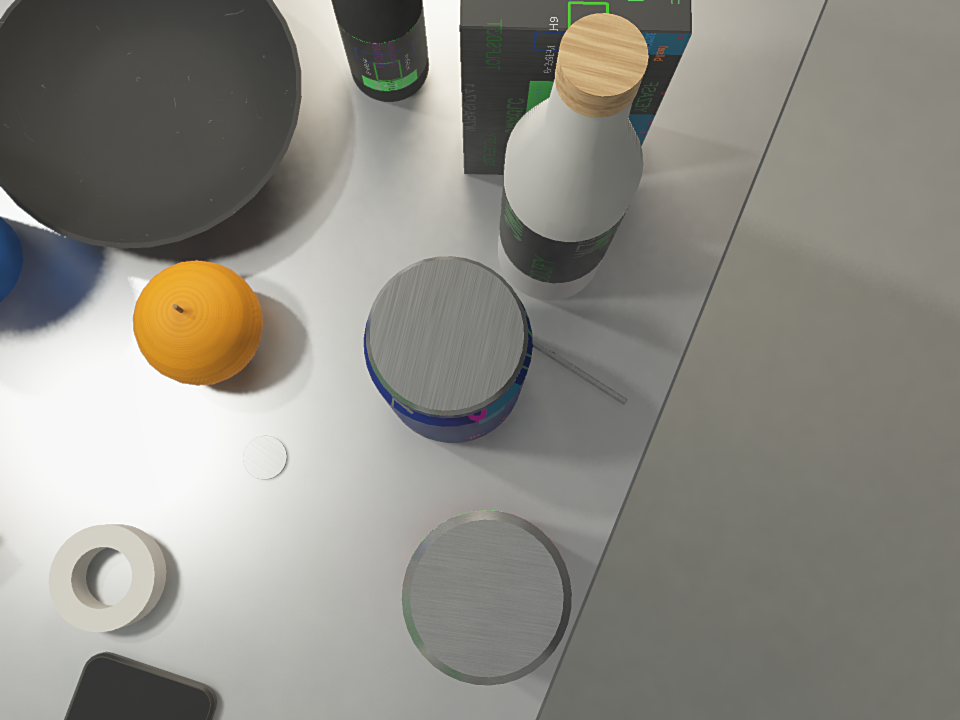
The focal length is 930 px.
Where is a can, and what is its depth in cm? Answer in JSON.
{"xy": [486, 597], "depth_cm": 39.8}
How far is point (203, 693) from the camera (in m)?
0.488
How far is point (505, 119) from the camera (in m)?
0.469
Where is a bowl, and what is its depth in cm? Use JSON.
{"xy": [143, 113], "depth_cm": 54.7}
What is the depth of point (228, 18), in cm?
54.1
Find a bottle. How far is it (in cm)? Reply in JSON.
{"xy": [573, 162], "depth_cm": 36.3}
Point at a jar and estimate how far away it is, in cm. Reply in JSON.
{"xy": [448, 348], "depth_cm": 40.6}
